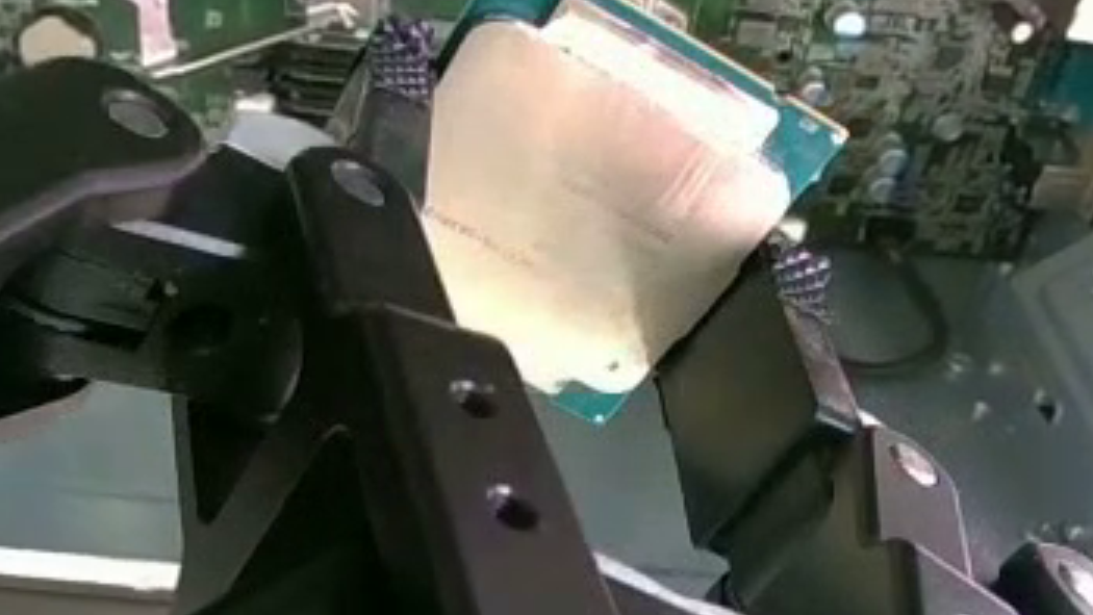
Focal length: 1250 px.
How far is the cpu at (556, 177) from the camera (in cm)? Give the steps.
Actual span ≈ 4.3 cm
Edges: (431, 102), (731, 283)
Apparent span = √((731 - 431)² + (283 - 102)²) = 350 px
Depth = focal length · actual span / apparent span = 1250 · 4.3 / 350 = 15.4 cm
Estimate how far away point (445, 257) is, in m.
0.15
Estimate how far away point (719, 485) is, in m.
0.14
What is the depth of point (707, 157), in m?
0.14
